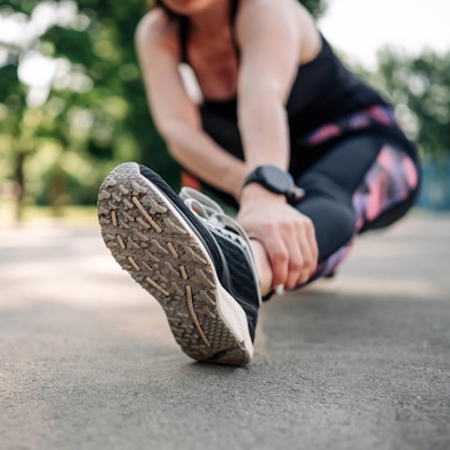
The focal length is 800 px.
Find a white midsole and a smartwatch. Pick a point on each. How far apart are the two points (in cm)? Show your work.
White midsole: pixel (223, 295), depth ≈ 83.2 cm
Smartwatch: pixel (275, 182), depth ≈ 96.3 cm
Offset in the image plane ≈ 14.5 cm
Depth offset = 96.3 - 83.2 = 13.1 cm
Straight-line distance = sqrt(offset in the image plane^2 + depth offset^2) = sqrt(14.5^2 + 13.1^2) = 19.5 cm
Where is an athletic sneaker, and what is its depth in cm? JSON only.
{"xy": [185, 261], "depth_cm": 80.6}
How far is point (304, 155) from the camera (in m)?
1.314
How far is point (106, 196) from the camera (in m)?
0.814
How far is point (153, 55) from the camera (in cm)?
128.8
